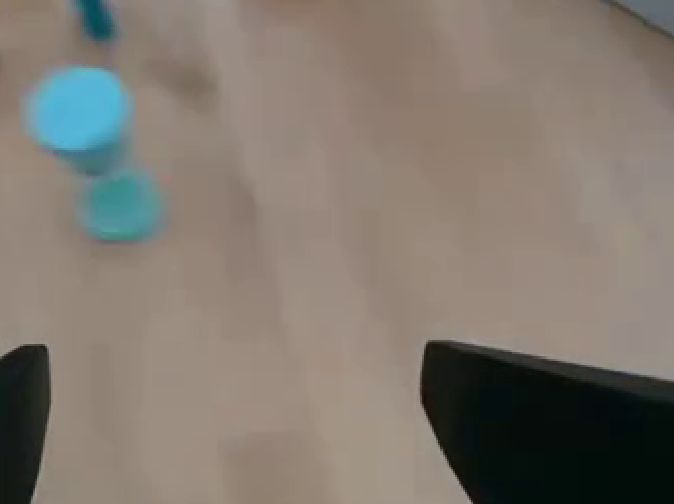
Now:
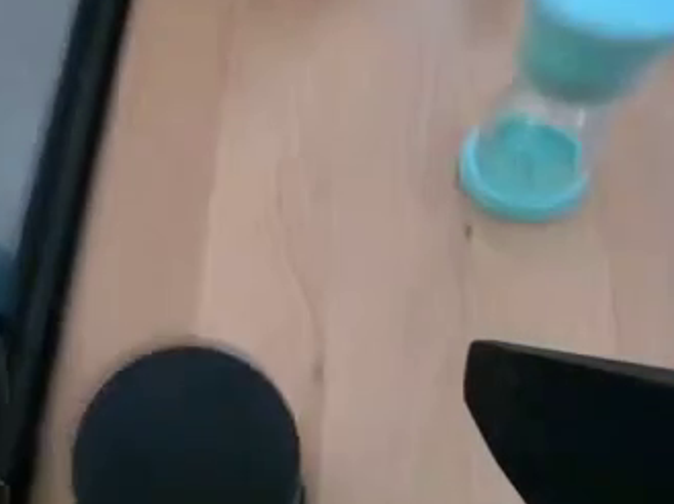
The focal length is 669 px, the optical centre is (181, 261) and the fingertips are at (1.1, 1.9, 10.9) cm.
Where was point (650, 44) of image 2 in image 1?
[101, 147]
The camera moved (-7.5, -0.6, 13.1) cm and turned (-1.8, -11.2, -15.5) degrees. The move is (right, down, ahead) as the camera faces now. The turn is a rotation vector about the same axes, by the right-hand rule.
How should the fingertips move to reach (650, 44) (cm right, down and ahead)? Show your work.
Match in image 1: (101, 147)
Lens distortion: small
With the camera's turn undone = (101, 147) rotated by (1.8, 11.2, 15.5) degrees = (267, 126)
Disparity in x = 267 - 650 = -383 px
Pixels from centre = 267 - 181 = 86 px
Depth = (focal length * move right - pixels from centre * move ahead) / disparity = (669 * (-7.5) - 86 * 13.1) / (-383) = (-5017.5 - 1126.6) / (-383) = -6144.1 / (-383) = 16.0 cm
Right of the camera = (x - centre x) * depth / focal length = (650 - 181) * 16.0 / 669 = 11.2 cm
Down from the camera = (y - centre y) * depth / focal length = (44 - 261) * 16.0 / 669 = -5.2 cm
Offset = (right, down, depth) - fingertips = (11.2, -5.2, 16.0) - (1.1, 1.9, 10.9) = (10.1, -7.1, 5.1) cm
If I closed now, would that point be between the fingertips? no
